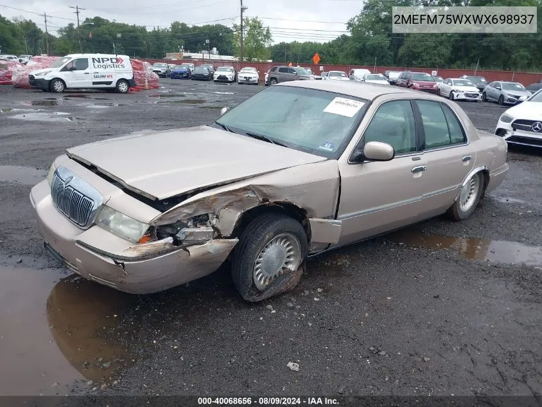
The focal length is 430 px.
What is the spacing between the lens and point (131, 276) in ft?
8.88

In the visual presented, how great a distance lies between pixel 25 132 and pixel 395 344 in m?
9.50

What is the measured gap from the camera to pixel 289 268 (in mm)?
3588

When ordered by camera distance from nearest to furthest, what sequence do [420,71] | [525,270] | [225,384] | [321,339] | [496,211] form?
1. [225,384]
2. [321,339]
3. [525,270]
4. [496,211]
5. [420,71]

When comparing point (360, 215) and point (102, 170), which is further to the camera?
point (360, 215)

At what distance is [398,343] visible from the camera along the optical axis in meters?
3.09

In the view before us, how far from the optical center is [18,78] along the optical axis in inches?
837

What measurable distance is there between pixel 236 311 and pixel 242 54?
56389mm

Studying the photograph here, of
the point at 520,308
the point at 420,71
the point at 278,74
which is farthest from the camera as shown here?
the point at 420,71

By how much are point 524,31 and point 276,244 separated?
61934 millimetres

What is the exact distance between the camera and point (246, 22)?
211 ft

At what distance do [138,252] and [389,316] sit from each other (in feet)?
6.51

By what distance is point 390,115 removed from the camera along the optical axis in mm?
4140

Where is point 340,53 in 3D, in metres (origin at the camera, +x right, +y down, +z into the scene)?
(12.34, -26.85, 77.55)

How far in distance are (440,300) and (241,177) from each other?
79.8 inches

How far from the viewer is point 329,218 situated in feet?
11.8

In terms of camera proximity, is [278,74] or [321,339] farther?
[278,74]

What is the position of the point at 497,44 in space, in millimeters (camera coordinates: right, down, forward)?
(28623, -20136, 54855)

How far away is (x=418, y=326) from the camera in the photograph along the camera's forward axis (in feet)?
10.8

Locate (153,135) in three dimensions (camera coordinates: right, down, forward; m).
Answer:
(-1.10, -0.63, 4.06)

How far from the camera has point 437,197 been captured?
4663 millimetres

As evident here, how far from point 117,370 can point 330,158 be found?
7.24 feet
